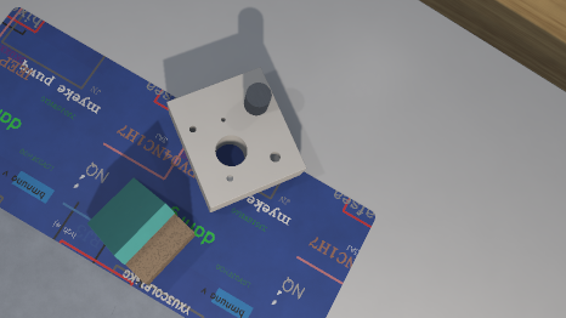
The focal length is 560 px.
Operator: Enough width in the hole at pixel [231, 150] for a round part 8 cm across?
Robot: No.
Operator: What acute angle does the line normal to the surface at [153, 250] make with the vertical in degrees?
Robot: 0 deg.
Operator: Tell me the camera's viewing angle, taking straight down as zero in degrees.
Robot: 15 deg.
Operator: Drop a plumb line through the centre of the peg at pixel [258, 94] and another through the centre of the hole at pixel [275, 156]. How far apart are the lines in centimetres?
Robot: 8 cm.
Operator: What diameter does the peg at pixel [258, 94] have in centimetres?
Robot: 3 cm.
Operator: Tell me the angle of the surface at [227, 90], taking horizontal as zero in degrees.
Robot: 0 deg.
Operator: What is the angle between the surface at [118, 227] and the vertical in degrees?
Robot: 41 deg.
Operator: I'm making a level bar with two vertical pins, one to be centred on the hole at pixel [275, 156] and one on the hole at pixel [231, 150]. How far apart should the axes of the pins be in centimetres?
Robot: 6 cm.
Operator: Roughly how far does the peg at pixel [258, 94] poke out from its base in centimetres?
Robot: 4 cm.
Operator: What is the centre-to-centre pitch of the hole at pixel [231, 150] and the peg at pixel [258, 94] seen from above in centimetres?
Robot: 7 cm.
